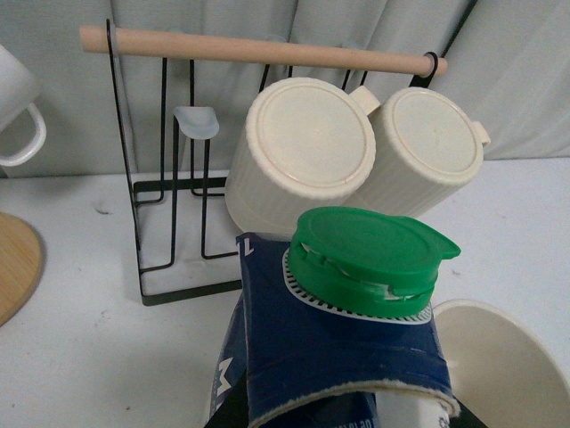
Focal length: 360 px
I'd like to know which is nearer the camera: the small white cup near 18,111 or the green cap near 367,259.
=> The green cap is nearer the lens.
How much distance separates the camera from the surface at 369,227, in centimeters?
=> Roughly 8.0 cm from the viewpoint.
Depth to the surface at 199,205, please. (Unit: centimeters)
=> 34.9 cm or so.
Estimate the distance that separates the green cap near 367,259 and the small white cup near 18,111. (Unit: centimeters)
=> Straight line: 23.1 cm.
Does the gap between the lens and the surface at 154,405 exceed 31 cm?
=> No.
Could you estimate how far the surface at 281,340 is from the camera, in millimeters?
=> The surface at 281,340 sits about 64 mm away.
